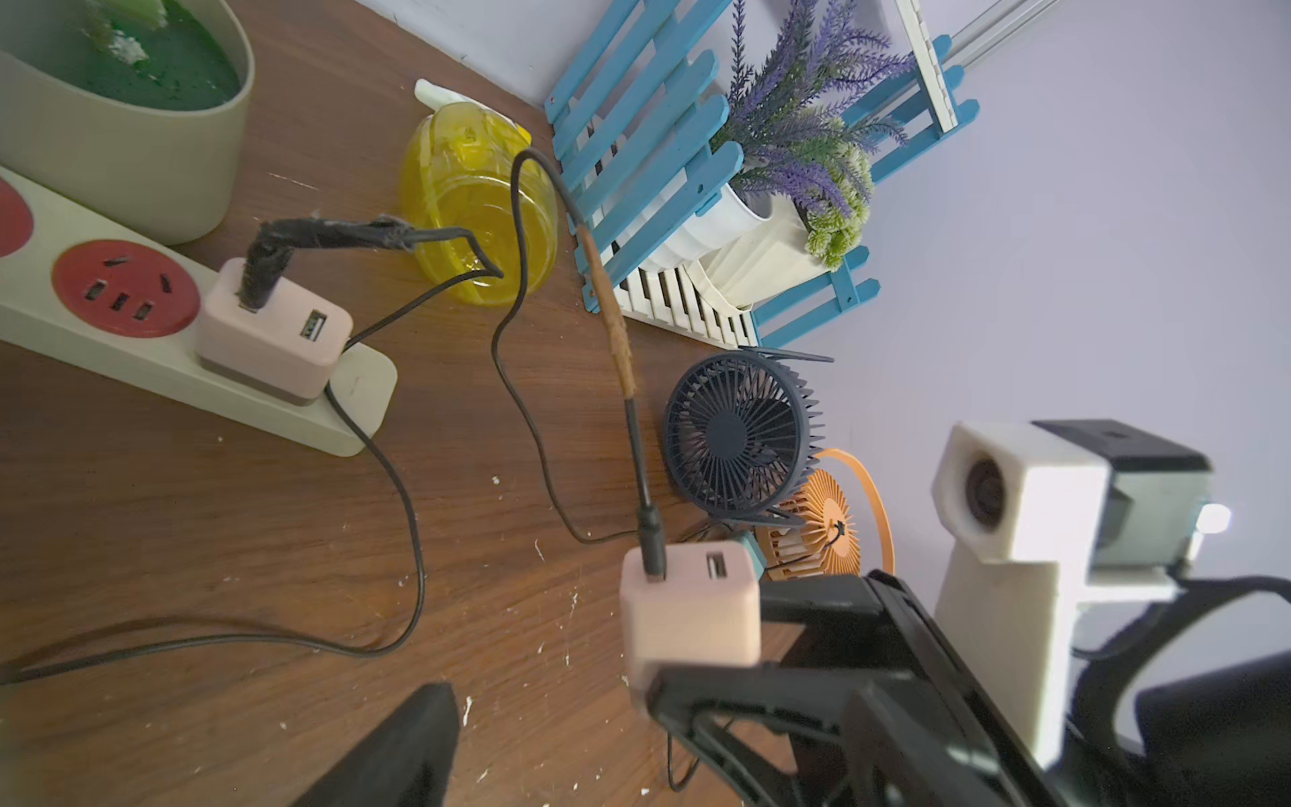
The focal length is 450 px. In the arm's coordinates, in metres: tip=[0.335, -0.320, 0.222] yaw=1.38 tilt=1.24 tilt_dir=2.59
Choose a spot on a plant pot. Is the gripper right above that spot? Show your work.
Plant pot: pixel (139, 176)
Spot straight below the gripper: (338, 730)
Error right in the picture ≈ -0.148 m
Error up in the picture ≈ 0.163 m
Picture right, in the arm's axes = (cos(yaw), sin(yaw)) = (cos(1.38), sin(1.38)) = (0.190, 0.982)
Picture up, in the arm's axes = (-sin(yaw), cos(yaw)) = (-0.982, 0.190)
Move = error right · picture right + error up · picture up = -0.148 · (0.190, 0.982) + 0.163 · (-0.982, 0.190) = (-0.188, -0.114) m
Target = tip + move = (0.335, -0.320) + (-0.188, -0.114) = (0.147, -0.434) m
Distance to move = √((-0.188)² + (-0.114)²) = 0.220 m
Lined up (within 0.02 m)? 0.220 ≥ 0.02, so no
